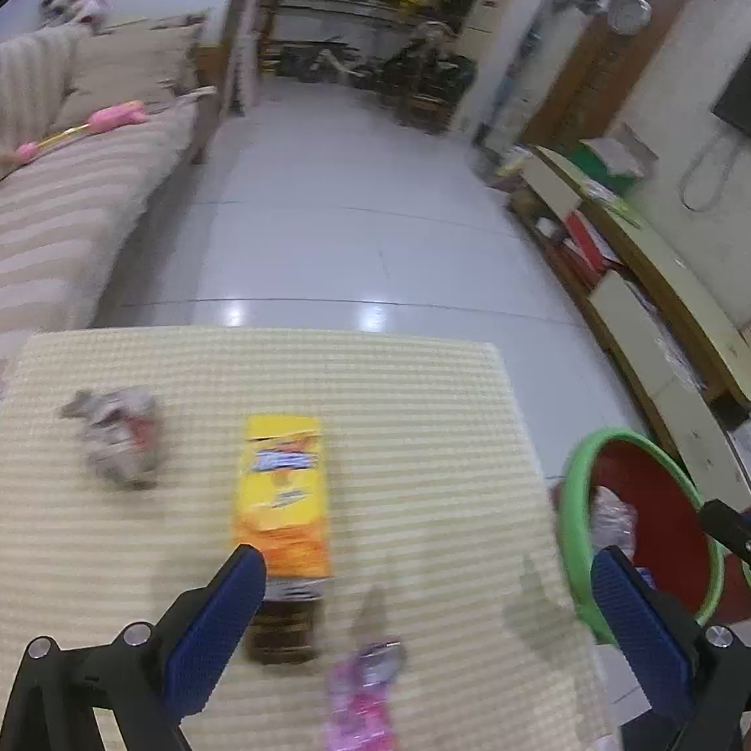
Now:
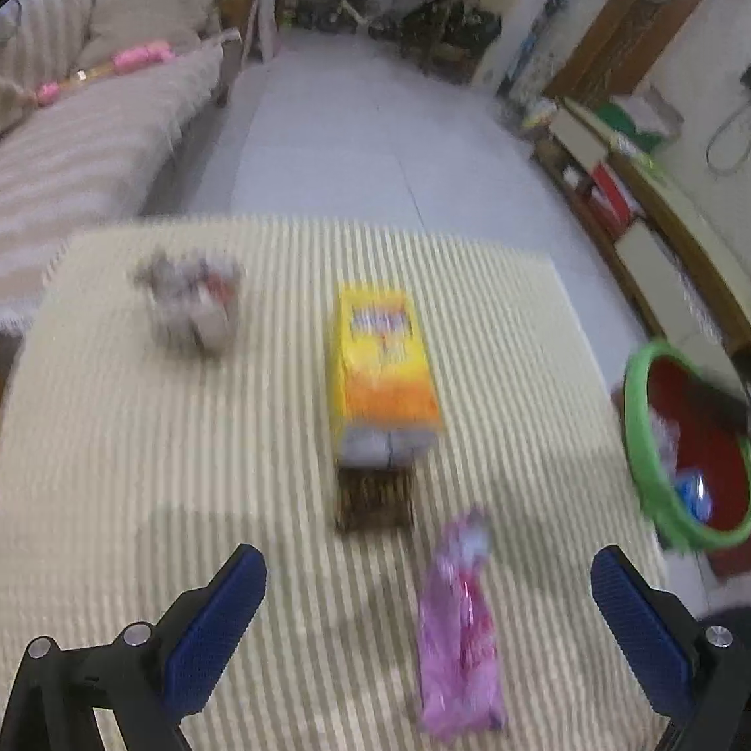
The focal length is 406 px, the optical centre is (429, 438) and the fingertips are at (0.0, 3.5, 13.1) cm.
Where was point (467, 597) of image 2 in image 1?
[367, 719]
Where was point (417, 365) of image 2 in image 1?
[312, 504]
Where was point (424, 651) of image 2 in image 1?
out of view
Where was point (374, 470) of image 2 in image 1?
[279, 602]
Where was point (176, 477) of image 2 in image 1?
[110, 601]
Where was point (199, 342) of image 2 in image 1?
[123, 478]
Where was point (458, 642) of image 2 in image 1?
out of view
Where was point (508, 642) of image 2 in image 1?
out of view
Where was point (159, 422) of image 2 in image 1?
[94, 546]
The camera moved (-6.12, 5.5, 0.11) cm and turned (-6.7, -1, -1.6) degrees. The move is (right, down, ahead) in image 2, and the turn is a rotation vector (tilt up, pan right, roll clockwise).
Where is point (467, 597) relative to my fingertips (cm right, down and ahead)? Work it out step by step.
In image 1: (367, 719)
Lens distortion: too large to triangulate
Estimated depth: about 21.9 cm
Right of the camera: about 2.2 cm
Down from the camera: about 9.1 cm
Offset = (right, down, depth) - fingertips = (2.2, 9.1, 21.9) - (0.0, 3.5, 13.1) = (2.2, 5.6, 8.8) cm
Between the fingers? no
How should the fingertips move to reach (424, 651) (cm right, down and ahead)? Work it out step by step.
In image 1: out of view, so can't triangulate
Estimated depth: about 21.5 cm
Right of the camera: about -0.3 cm
Down from the camera: about 12.5 cm
Offset = (right, down, depth) - fingertips = (-0.3, 12.5, 21.5) - (0.0, 3.5, 13.1) = (-0.3, 9.0, 8.4) cm
Between the fingers? no
